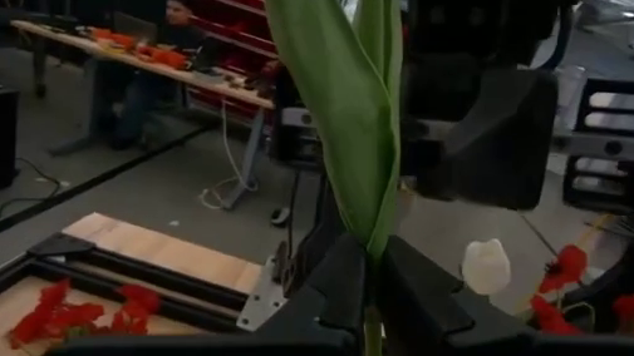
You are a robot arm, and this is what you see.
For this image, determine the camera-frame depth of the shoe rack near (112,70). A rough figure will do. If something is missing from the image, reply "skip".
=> skip
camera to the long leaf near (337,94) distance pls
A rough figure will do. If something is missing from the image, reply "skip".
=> ~4 inches
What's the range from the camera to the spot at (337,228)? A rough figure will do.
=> ~20 inches
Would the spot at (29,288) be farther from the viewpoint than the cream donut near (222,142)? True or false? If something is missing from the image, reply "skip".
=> skip
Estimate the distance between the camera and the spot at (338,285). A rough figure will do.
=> ~3 inches
